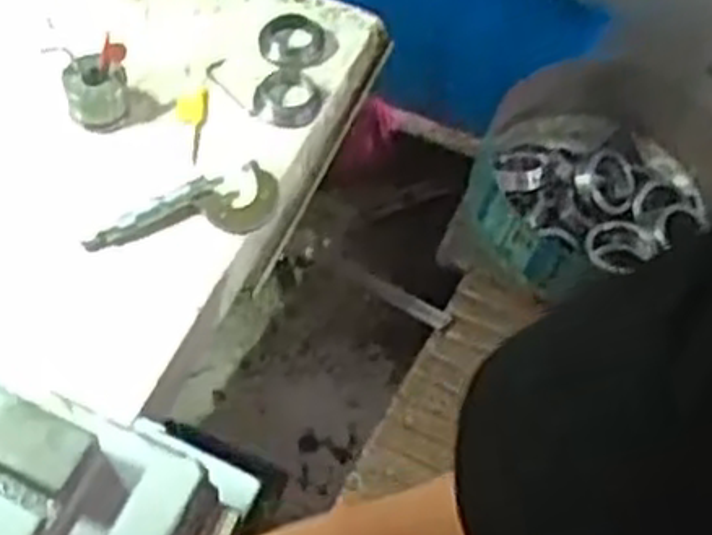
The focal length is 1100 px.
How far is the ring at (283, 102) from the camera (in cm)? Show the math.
Edges: (252, 98), (323, 98)
Real size ≈ 5.5 cm
Apparent size = 323 − 252 = 71 px
Distance from the camera = focal length × real size / apparent size = 1100 × 5.5 / 71 = 85.2 cm
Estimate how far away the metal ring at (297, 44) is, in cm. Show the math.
Edges: (258, 41), (327, 41)
Real size ≈ 5.6 cm
Apparent size = 327 − 258 = 69 px
Distance from the camera = focal length × real size / apparent size = 1100 × 5.6 / 69 = 89.3 cm
